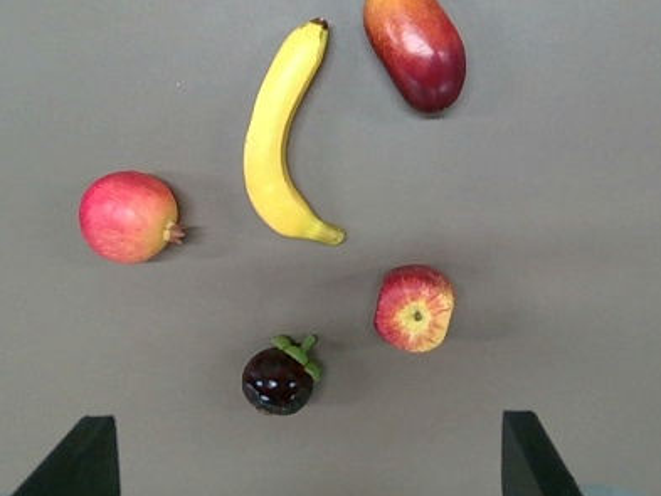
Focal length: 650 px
Question: Along the gripper's pointing direction, how far is the fingertip plane from the curved yellow banana located at [276, 199]? Measure in mm. No need to be exact. Format: JSON
Answer: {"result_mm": 382}

Question: What's the forward offset of the red apple located at [414, 305] from the fingertips along the tool axis? Measure in mm. No need to be exact. Format: JSON
Answer: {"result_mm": 354}

Question: Is the gripper's aim off the curved yellow banana located at [276, 199] by no more than 30 millimetres? Format: JSON
Answer: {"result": false}

Question: Which way should I jog the tool to line it up with the red apple located at [414, 305], left or right? Format: JSON
Answer: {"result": "right"}

